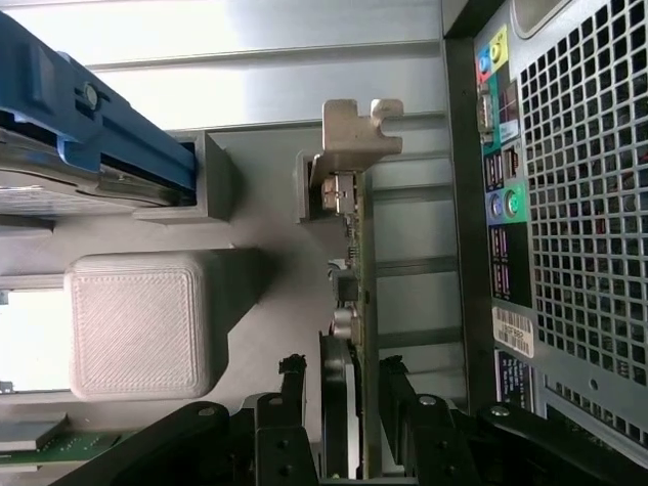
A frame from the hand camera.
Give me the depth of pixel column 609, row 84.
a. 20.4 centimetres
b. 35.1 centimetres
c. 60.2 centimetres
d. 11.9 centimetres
d.
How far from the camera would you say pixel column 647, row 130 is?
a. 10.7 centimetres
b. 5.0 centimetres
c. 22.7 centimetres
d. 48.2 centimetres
a.
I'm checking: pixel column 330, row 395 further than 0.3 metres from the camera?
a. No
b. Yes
a.
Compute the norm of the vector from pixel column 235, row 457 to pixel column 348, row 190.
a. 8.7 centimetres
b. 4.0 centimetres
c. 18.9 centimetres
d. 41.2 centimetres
a.
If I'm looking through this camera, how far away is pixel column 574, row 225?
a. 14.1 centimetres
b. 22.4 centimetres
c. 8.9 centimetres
a.
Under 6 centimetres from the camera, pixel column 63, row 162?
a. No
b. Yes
a.
